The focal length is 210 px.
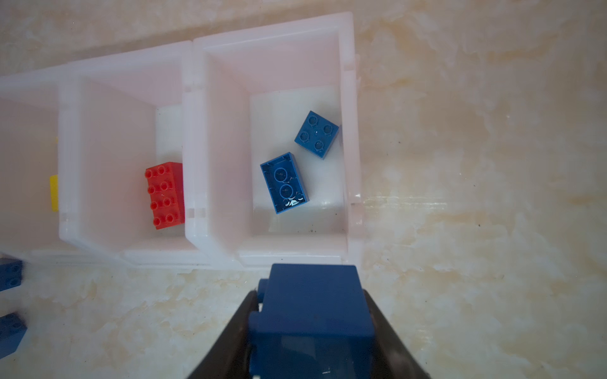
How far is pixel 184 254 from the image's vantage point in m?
0.200

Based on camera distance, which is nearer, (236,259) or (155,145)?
(236,259)

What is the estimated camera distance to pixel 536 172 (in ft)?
0.622

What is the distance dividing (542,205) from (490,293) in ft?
0.285

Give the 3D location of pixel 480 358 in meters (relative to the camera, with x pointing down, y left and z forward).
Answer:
(0.151, -0.159, 0.193)

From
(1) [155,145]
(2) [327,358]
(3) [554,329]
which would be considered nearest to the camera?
(2) [327,358]

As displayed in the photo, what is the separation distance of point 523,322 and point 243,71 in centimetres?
32.3

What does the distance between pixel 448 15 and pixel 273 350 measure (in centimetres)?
28.5

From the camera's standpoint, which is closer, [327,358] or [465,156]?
[327,358]

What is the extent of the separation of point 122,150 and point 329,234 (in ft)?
0.737

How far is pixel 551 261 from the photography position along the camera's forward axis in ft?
0.610

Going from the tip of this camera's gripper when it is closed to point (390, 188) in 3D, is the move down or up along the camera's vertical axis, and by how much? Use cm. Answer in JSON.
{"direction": "up", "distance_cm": 4.4}

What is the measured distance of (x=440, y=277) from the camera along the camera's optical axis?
0.201 m

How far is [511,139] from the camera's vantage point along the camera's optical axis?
0.635 feet

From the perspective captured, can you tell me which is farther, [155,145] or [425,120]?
[155,145]

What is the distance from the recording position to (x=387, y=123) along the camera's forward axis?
0.697 ft

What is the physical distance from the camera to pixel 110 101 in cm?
20.6

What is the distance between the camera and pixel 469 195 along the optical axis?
0.651 feet

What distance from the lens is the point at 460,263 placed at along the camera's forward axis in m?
0.198

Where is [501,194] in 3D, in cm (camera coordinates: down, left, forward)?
(1.1, -17.9, 19.4)

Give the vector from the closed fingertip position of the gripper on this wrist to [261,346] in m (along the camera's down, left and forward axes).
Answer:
(-0.001, 0.013, -0.026)

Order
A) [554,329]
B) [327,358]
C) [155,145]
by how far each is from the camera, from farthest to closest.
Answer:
[155,145] > [554,329] > [327,358]

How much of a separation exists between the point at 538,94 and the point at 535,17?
66 millimetres

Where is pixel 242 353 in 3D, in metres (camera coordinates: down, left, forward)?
(0.053, 0.021, 0.070)

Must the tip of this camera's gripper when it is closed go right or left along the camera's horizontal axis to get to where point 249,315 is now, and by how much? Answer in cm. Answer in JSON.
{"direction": "left", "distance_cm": 1.8}

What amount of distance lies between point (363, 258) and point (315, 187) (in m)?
0.082

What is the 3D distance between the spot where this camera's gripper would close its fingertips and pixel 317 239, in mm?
107
